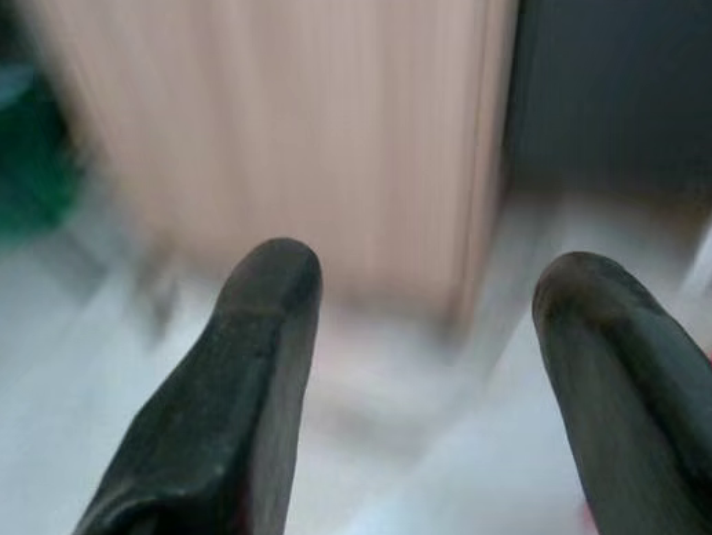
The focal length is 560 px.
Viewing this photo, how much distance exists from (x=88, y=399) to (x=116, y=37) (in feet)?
1.660

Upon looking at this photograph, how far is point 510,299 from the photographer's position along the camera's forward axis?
932mm

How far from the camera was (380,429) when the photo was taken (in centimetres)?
77.6

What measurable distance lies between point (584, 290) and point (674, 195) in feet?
2.652

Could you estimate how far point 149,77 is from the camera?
704 mm

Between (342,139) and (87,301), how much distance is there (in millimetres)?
576

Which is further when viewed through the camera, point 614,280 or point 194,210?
point 194,210

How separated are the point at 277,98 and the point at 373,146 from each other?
0.416ft

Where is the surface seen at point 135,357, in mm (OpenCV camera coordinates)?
(-340, 139, 878)

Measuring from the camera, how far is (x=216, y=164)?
0.768 meters

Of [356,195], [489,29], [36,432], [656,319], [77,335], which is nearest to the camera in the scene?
[656,319]

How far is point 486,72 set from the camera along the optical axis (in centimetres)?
55.0

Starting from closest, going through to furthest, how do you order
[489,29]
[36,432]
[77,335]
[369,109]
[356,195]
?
[489,29], [369,109], [356,195], [36,432], [77,335]

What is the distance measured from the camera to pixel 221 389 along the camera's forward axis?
6.2cm

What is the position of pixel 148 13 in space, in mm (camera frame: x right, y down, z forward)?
(-237, -290, 638)

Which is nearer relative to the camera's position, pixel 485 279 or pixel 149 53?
pixel 149 53

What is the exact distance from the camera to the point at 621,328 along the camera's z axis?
7.2cm

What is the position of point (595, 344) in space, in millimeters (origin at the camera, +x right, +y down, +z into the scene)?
(34, 11, 77)

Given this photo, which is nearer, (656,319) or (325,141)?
(656,319)

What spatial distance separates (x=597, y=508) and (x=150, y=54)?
0.723 m

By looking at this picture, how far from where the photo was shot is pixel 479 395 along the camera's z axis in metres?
0.806

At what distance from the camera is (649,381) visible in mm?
64

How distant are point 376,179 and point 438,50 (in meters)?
0.186
